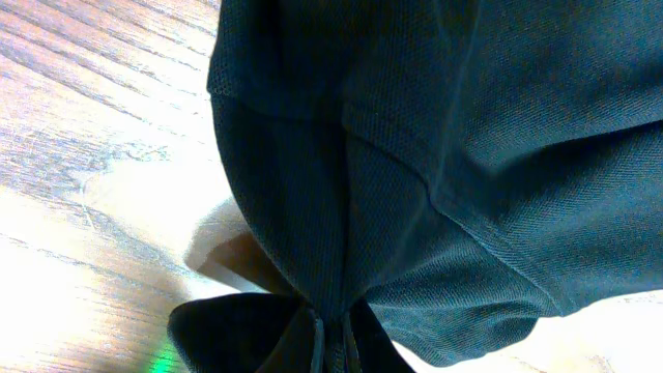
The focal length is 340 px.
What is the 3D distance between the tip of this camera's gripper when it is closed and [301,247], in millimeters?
22

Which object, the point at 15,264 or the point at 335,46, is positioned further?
the point at 15,264

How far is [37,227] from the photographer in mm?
142

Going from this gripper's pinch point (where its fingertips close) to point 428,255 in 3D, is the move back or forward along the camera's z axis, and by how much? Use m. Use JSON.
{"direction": "forward", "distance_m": 0.039}

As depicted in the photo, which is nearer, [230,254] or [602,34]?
[602,34]

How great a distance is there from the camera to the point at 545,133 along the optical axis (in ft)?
0.418

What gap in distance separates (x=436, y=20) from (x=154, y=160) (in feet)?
0.371

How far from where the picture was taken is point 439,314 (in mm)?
161

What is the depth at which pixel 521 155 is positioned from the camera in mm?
133

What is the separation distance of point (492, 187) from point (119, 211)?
0.507 ft

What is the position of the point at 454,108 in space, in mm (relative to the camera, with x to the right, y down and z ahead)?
(44, -29, 122)

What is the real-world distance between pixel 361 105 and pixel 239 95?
0.042 m

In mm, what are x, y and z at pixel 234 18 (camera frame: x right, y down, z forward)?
(-32, -54, 106)

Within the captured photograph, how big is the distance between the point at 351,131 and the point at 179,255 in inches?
3.84

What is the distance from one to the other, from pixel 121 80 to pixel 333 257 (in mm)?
95

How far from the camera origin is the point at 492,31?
113 millimetres

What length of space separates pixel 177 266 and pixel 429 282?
11.3cm

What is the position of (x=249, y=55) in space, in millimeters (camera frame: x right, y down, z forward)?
(-28, -43, 110)

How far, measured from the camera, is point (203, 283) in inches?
6.26

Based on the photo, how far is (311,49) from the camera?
0.113m

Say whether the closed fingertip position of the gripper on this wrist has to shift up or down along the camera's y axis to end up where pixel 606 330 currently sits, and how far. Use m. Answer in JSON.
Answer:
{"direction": "down", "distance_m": 0.046}

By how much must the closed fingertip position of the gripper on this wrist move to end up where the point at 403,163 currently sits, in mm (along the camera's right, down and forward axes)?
(25, -42, 23)

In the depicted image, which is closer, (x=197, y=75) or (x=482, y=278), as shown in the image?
(x=197, y=75)

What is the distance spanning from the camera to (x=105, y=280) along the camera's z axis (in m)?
0.156

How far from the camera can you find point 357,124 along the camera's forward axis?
0.113 metres
